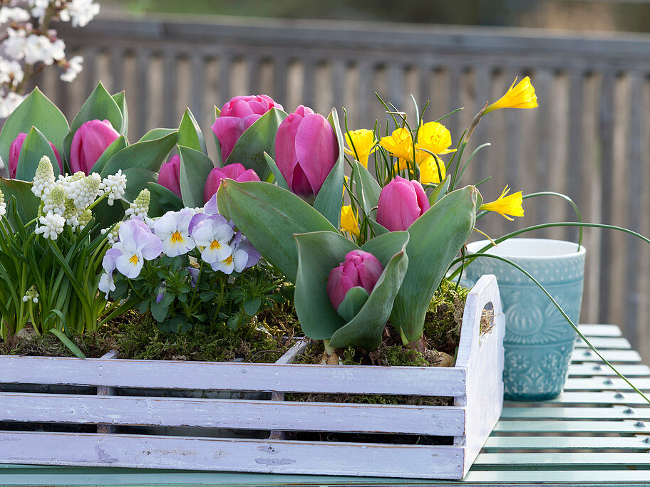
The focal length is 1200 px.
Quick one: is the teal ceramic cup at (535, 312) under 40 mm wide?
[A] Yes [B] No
B
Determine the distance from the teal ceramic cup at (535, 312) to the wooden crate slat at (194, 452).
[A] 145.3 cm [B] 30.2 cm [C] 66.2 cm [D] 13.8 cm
B
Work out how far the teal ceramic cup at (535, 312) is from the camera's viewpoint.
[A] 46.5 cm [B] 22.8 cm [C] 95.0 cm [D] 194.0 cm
C
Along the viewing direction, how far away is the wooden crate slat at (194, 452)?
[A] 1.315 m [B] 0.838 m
B
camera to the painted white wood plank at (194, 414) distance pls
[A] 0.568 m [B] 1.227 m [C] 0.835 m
C
